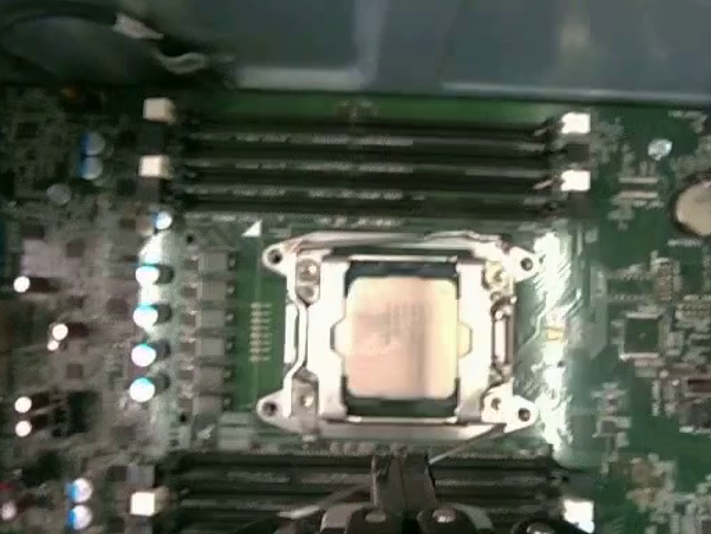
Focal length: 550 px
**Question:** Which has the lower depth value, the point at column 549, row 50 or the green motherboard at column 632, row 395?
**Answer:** the point at column 549, row 50

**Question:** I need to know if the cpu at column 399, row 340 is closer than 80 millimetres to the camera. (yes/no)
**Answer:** no

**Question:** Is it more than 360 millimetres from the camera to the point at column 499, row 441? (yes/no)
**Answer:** no

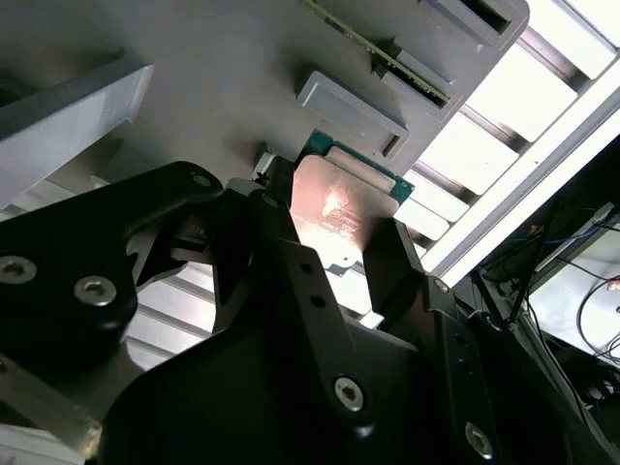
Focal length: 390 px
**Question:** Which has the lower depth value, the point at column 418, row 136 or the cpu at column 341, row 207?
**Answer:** the cpu at column 341, row 207

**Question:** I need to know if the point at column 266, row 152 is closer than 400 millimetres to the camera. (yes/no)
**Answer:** yes

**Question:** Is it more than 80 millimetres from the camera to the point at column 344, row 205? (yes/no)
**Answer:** yes

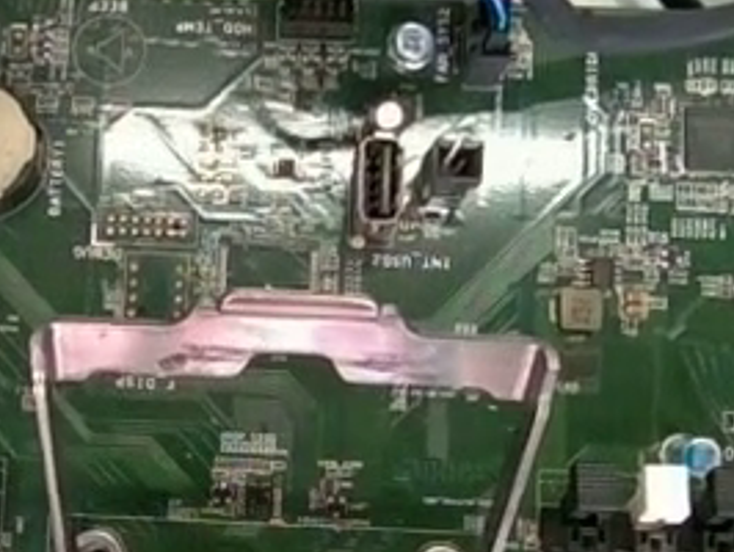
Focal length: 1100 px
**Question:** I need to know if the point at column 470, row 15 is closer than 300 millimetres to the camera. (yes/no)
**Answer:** yes

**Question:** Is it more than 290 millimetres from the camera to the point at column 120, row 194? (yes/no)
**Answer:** no

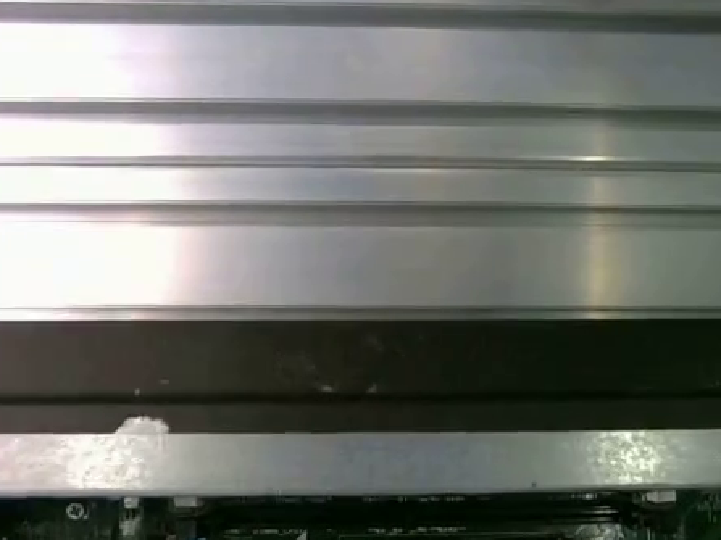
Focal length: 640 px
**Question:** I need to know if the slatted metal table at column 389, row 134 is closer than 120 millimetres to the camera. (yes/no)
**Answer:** no

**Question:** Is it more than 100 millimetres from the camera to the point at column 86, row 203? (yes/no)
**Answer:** yes

